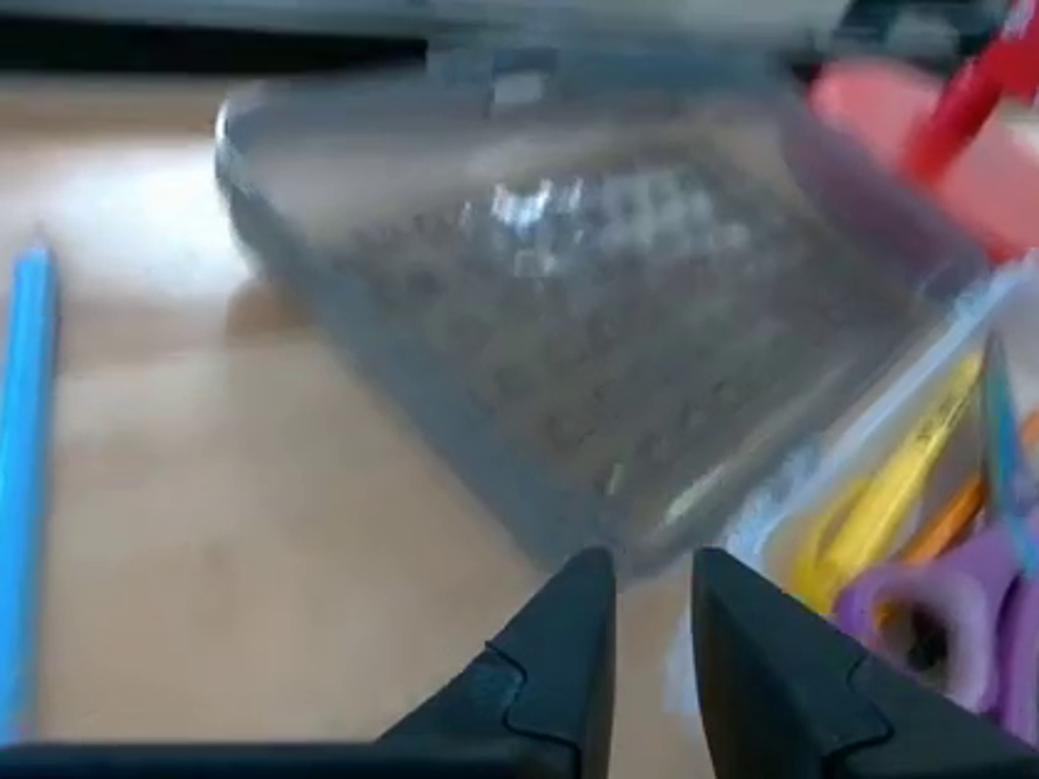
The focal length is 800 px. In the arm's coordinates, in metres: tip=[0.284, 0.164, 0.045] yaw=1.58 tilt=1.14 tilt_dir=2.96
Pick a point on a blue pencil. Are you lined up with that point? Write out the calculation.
Blue pencil: pixel (16, 503)
Spot straight below the gripper: (543, 732)
Gap right in the image ≈ -0.095 m
Gap up in the image ≈ 0.025 m
Image right, in the arm's axes = (cos(yaw), sin(yaw)) = (cos(1.58), sin(1.58)) = (-0.009, 1.000)
Image up, in the arm's axes = (-sin(yaw), cos(yaw)) = (-1.000, -0.009)
Move = gap right · image right + gap up · image up = -0.095 · (-0.009, 1.000) + 0.025 · (-1.000, -0.009) = (-0.024, -0.095) m
Target = tip + move = (0.284, 0.164) + (-0.024, -0.095) = (0.260, 0.069) m
Length of the move = √((-0.024)² + (-0.095)²) = 0.098 m
Lined up (within 0.02 m)? 0.098 ≥ 0.02, so no
